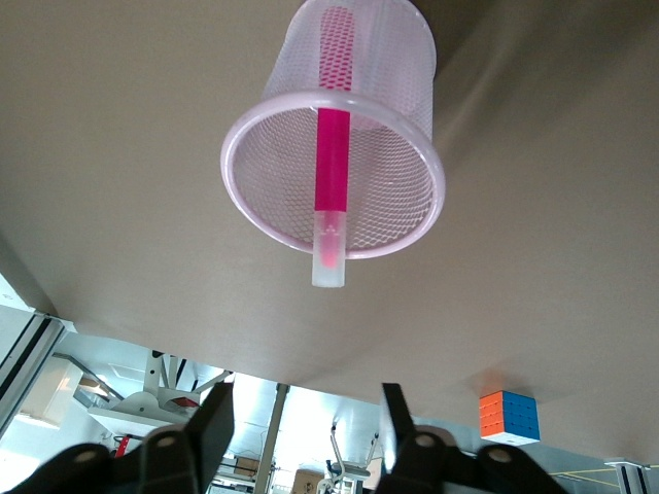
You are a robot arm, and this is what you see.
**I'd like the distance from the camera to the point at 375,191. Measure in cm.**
20.3 centimetres

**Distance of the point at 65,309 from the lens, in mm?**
581 millimetres

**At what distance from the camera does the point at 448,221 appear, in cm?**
30.3 centimetres

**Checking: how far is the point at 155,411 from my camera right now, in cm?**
157.9 centimetres

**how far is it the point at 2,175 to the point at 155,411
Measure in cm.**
148.6 centimetres

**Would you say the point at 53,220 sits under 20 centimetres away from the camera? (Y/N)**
N

